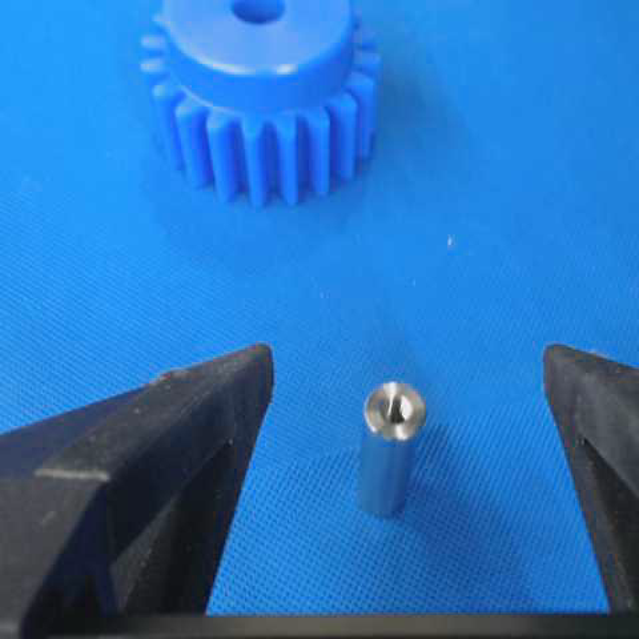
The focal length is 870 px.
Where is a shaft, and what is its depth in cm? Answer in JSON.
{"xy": [388, 454], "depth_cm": 17.0}
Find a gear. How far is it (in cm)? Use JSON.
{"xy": [260, 93], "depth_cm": 21.6}
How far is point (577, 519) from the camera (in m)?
0.201
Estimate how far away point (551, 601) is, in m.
0.191
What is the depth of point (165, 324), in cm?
22.0
